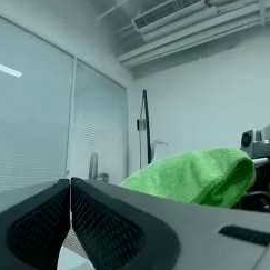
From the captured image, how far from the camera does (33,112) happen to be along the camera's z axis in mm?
1132

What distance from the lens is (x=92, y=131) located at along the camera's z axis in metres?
1.770

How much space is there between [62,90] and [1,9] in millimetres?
932

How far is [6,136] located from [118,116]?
59.19 inches

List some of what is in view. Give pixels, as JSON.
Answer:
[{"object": "green cloth", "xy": [192, 176]}]

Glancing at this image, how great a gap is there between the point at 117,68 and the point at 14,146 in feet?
5.998

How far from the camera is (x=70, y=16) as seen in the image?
1.540m

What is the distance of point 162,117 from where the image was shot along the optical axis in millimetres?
2412

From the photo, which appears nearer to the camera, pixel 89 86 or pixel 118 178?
pixel 89 86

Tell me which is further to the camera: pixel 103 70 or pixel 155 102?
pixel 155 102

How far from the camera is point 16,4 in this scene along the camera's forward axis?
0.915m

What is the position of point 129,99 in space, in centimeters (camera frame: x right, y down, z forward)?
(-6.9, -52.9, 256.6)

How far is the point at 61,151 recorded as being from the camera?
138.0 cm

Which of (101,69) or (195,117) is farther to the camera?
(195,117)

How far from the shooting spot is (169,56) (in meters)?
2.505

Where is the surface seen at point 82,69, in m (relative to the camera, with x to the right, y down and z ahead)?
(-0.538, -0.715, 1.687)

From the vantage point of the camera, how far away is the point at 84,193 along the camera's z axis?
9.7cm

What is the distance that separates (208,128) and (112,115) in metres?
1.169
